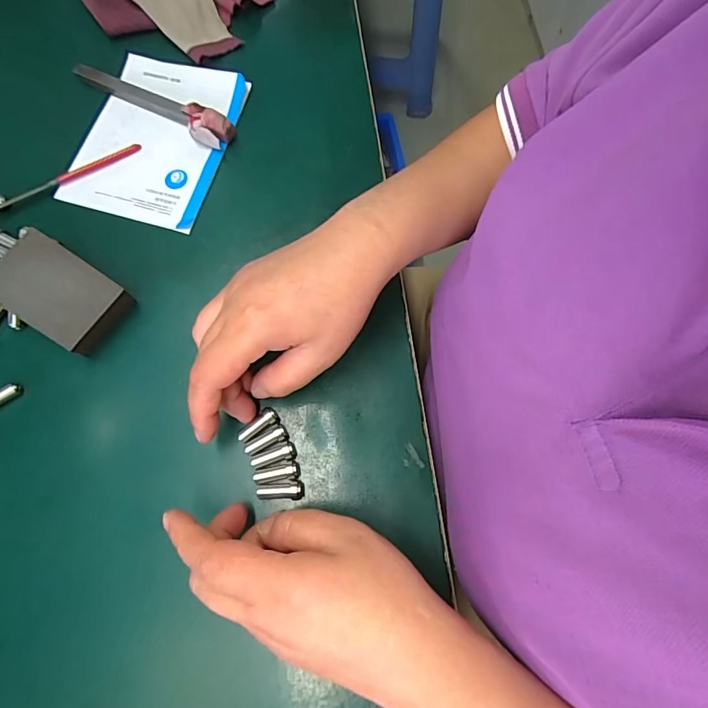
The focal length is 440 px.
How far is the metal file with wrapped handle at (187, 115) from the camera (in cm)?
34.1
